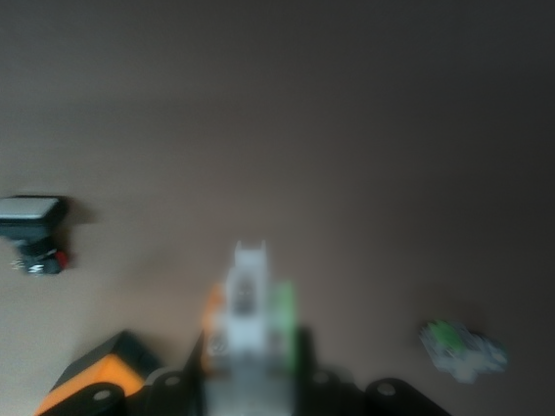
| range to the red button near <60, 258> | 12 inches. |
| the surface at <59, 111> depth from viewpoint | 10 inches. |
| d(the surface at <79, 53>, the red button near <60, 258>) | 6 inches. |
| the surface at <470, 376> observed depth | 12 inches. |
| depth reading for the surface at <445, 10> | 9 inches. |
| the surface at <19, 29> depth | 9 inches. |
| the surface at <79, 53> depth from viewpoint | 10 inches. |
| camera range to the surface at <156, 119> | 10 inches. |
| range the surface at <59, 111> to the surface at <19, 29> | 2 inches. |
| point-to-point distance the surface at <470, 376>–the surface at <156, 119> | 12 inches. |
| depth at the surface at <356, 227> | 12 inches. |
